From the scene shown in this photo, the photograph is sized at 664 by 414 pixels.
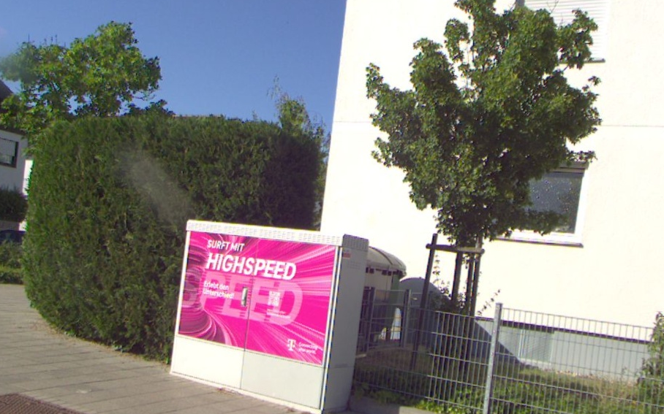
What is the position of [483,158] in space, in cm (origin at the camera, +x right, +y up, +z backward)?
(164, 50, -791)

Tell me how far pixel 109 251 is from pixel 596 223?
23.7 ft

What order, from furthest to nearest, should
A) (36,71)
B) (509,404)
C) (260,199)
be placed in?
(36,71) > (260,199) > (509,404)

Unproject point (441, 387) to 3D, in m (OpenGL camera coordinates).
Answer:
(1.08, -1.72, -7.02)

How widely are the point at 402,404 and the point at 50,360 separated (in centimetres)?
383

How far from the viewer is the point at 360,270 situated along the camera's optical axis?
6983 millimetres

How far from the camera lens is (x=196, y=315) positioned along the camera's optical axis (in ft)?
24.9

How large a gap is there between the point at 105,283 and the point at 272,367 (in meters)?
2.68

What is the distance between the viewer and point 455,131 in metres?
8.60

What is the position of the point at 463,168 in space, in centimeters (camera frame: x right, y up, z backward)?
(144, 40, -795)

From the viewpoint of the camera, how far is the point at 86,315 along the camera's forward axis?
8.72 meters

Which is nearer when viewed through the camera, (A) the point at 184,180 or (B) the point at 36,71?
(A) the point at 184,180

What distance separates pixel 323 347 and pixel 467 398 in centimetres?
147

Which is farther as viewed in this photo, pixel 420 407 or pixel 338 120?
pixel 338 120

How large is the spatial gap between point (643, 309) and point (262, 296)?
21.0ft

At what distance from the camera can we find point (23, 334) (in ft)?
30.3

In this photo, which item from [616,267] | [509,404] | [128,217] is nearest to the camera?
[509,404]

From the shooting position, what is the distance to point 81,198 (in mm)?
8753

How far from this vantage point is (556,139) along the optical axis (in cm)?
787

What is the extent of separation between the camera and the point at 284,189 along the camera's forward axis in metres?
7.72

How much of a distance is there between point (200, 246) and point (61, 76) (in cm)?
1088

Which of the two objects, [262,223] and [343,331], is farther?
[262,223]

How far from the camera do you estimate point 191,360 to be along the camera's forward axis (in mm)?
7524
